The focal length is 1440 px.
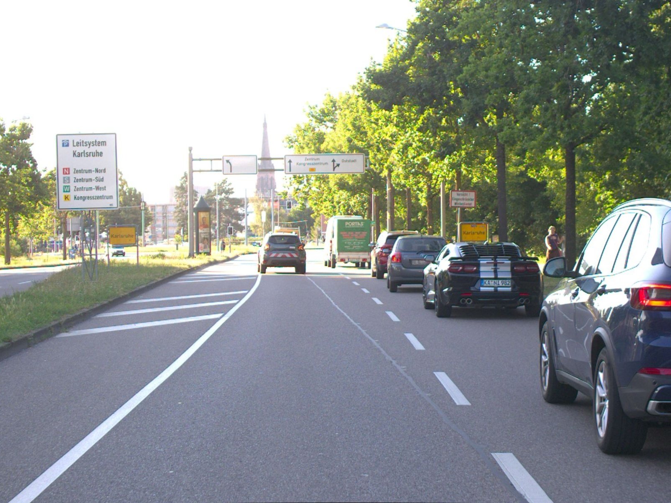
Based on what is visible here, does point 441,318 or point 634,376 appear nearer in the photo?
point 634,376

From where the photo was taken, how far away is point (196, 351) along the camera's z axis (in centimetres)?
1801

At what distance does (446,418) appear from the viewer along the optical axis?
11772mm

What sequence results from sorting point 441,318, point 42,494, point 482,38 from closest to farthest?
1. point 42,494
2. point 441,318
3. point 482,38

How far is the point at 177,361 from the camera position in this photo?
1664 cm

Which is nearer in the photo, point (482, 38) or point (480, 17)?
point (480, 17)

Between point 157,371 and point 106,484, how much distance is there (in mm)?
6825

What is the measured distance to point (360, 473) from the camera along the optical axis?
9.08m

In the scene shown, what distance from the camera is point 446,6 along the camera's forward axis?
145 ft

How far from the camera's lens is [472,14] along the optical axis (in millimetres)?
42919

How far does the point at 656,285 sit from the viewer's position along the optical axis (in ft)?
29.3

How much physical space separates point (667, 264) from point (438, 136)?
4451cm

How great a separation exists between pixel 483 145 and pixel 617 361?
4274cm

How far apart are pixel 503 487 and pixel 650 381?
1.07 m

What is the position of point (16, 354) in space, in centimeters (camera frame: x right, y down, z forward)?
(-374, 120, 1687)

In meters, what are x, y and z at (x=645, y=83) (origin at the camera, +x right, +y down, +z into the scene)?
(6.76, -3.63, 31.26)

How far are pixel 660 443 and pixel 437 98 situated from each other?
1421 inches

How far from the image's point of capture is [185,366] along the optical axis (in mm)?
16031

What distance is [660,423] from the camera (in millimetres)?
8607

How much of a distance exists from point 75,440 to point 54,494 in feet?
6.87

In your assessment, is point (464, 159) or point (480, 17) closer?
point (480, 17)

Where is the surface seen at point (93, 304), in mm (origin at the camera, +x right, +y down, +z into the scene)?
(-4315, 946, 25628)

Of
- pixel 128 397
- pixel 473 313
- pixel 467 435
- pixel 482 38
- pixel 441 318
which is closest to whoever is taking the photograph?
pixel 467 435
